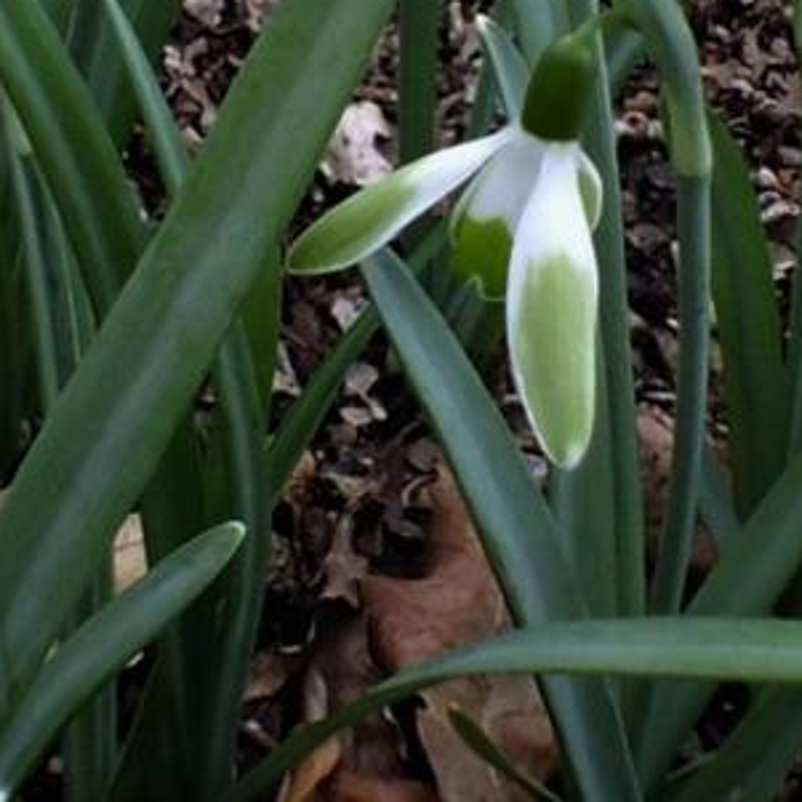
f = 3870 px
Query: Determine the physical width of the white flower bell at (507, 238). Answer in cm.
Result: 2.5 centimetres
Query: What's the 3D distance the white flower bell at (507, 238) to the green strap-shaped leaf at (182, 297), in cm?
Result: 2.8 centimetres
